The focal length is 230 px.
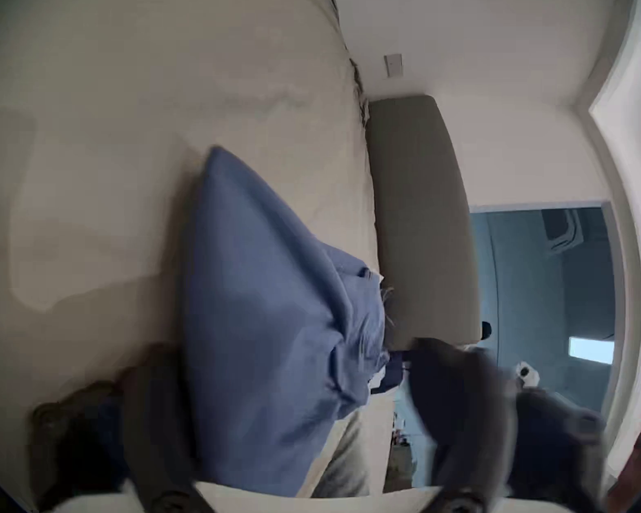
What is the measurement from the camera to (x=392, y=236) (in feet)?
3.423

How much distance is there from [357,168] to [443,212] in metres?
0.535

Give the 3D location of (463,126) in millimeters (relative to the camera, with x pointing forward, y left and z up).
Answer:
(1189, -959, 848)

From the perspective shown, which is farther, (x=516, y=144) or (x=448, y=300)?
(x=516, y=144)

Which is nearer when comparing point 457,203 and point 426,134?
point 457,203

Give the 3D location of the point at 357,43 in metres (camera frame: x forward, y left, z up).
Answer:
(0.900, -0.206, 1.158)

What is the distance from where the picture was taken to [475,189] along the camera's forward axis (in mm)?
1169

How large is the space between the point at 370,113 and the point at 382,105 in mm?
105

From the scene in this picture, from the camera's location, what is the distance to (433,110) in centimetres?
112.1

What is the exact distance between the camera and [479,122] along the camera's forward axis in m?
1.158

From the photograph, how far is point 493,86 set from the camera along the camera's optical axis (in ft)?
3.167

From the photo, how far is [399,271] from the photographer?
100.1cm

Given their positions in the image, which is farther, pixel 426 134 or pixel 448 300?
pixel 426 134

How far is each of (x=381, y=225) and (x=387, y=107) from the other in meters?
0.806

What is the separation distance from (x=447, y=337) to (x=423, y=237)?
1.517 ft

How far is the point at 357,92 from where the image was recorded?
3.740 ft

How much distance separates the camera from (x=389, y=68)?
104.7 cm

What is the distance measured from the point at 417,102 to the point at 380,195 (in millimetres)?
738

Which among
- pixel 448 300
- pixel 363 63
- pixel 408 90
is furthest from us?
pixel 408 90

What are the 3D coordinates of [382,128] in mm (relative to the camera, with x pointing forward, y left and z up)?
(1193, -367, 746)

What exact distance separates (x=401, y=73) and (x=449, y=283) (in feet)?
4.093

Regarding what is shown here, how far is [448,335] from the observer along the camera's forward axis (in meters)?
0.867

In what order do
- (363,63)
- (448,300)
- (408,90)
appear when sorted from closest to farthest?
1. (448,300)
2. (363,63)
3. (408,90)
